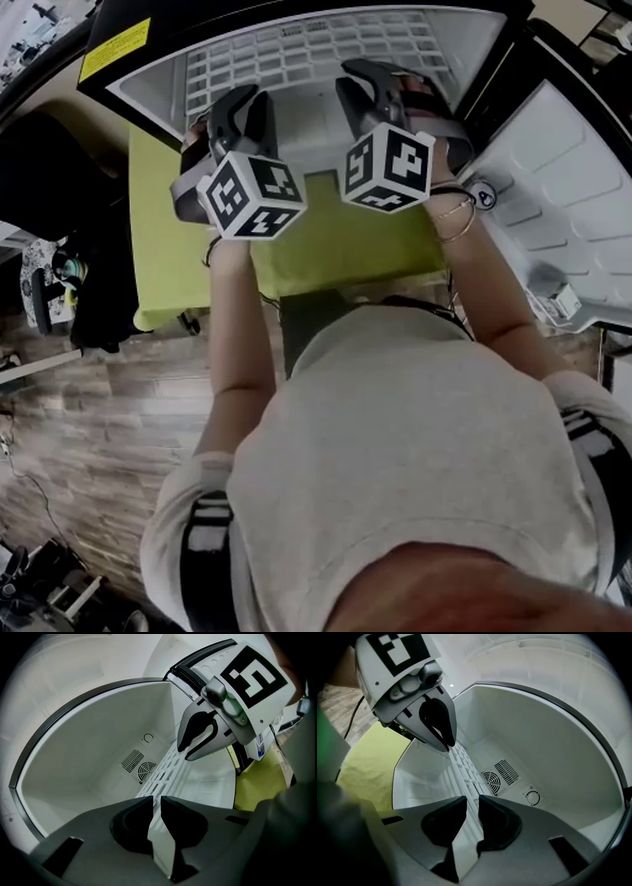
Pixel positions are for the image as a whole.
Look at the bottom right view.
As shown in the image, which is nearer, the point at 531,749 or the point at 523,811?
the point at 523,811

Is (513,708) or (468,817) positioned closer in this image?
(513,708)

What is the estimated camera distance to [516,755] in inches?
9.23

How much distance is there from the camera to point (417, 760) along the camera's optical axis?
237mm

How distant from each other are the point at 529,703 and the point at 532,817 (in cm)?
13.3

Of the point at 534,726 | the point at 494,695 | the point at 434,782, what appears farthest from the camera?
the point at 434,782

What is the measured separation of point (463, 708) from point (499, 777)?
0.827ft

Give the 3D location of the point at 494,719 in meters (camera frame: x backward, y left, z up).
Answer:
(-0.208, -0.064, 0.121)

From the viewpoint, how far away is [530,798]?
0.587 ft

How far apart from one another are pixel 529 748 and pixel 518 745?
0.04m

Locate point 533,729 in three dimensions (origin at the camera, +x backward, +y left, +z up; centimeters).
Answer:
(-10.2, -10.2, 5.1)

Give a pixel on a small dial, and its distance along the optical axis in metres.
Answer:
(532, 796), 0.179 metres

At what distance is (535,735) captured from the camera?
0.352ft

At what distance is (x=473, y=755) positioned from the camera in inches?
12.72

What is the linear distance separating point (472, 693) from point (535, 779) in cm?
31.1

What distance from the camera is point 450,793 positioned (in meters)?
0.30

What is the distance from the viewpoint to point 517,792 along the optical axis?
20.4 centimetres

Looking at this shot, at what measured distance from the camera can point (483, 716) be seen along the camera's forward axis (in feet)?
0.79
